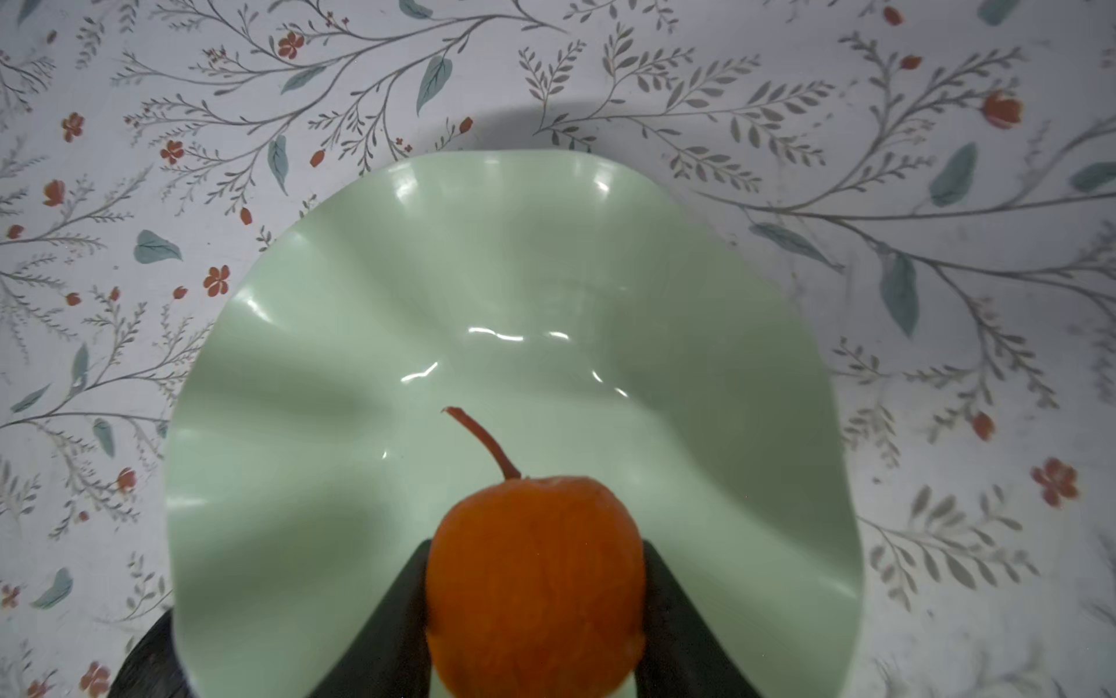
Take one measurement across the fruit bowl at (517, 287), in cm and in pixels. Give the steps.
Actual span ~ 21.7 cm
Edge pixels: (172, 424), (837, 424)
Span in the image = 837 - 172 = 665 px
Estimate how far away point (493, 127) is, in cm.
20.3
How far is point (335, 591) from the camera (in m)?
0.162
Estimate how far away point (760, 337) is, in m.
0.122
